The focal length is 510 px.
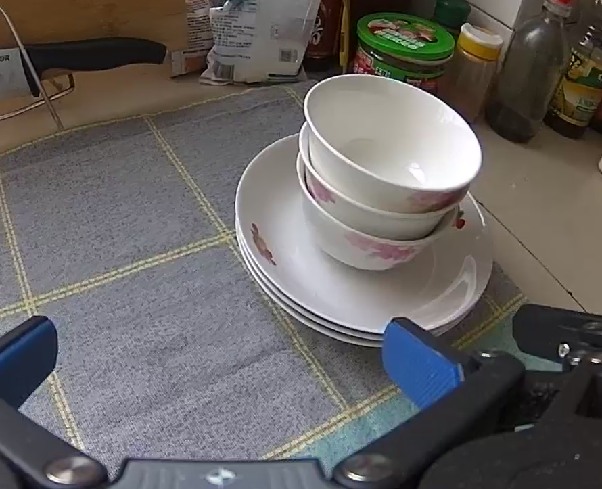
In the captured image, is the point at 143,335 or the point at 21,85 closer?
the point at 143,335

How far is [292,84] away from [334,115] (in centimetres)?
19.6

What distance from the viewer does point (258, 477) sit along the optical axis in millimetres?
63

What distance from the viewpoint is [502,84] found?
0.492 metres

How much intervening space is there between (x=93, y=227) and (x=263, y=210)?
4.93 inches

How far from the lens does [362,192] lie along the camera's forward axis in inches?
10.47

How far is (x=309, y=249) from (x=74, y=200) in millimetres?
183

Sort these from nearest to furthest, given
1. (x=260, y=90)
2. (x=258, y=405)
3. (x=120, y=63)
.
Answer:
(x=258, y=405) → (x=120, y=63) → (x=260, y=90)

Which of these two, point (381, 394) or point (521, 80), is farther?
point (521, 80)

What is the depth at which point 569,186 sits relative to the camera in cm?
48.3

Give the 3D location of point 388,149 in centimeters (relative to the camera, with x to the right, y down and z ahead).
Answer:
(6.0, -6.3, 33.4)

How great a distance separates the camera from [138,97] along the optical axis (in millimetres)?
461

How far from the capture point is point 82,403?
0.862ft

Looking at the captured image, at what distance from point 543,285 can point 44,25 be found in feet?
1.524

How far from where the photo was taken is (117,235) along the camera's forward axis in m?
0.347

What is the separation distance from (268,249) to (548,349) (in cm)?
20.0

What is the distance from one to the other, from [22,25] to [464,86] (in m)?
0.428

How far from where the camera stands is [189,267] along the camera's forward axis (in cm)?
34.0

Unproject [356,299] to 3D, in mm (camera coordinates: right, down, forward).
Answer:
(36, 36, 323)

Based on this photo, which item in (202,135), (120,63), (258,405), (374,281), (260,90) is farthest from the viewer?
(260,90)

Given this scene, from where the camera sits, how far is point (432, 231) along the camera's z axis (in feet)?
0.976

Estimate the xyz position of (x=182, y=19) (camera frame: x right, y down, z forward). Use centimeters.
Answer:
(-10.5, -20.6, 42.4)
